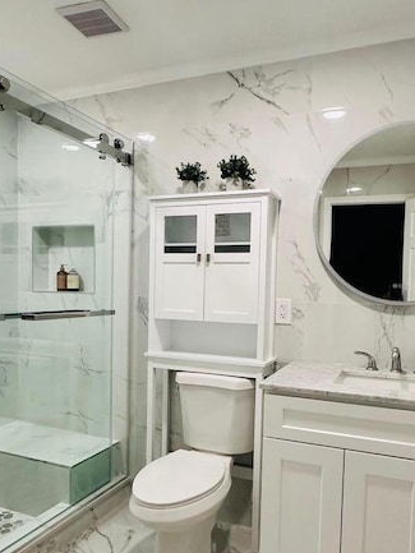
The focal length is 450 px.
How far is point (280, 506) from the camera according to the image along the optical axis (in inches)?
65.1

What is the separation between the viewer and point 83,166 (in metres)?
2.57

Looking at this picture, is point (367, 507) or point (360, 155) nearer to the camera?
point (367, 507)

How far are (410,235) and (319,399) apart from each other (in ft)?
3.00

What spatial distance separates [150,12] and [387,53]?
109cm

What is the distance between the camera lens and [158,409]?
251 cm

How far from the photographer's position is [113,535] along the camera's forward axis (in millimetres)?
2188

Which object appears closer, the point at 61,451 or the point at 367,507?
the point at 367,507

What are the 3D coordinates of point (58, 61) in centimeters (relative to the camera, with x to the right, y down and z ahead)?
(-79, -113, 256)

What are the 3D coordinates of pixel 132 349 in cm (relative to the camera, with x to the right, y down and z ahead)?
(-44, 45, 271)

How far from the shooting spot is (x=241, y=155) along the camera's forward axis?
2.41 meters

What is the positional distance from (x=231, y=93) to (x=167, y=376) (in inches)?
60.3

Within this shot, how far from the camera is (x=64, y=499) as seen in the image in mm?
2261

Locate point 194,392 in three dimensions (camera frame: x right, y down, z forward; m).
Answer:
(-0.06, 0.58, 2.18)

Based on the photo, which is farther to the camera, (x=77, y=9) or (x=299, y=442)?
(x=77, y=9)

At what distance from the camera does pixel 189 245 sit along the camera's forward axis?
2310 mm

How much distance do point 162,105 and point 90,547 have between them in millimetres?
2336

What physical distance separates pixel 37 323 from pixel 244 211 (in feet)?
3.94

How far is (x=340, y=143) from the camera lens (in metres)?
2.20

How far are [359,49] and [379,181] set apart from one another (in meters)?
0.64

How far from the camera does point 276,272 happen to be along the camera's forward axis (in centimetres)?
229
